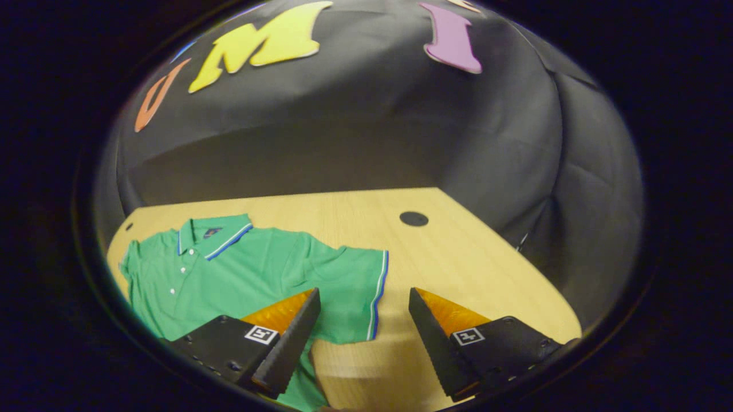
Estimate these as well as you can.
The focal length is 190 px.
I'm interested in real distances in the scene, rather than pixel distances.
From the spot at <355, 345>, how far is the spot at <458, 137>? 0.467 m
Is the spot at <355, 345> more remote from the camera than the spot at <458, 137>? No
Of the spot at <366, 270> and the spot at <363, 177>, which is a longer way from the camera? The spot at <363, 177>
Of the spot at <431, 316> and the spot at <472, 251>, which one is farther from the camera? The spot at <472, 251>
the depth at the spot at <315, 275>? 0.197 m
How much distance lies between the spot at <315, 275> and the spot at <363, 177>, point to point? 0.277 m
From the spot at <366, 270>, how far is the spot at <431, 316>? 0.125 m
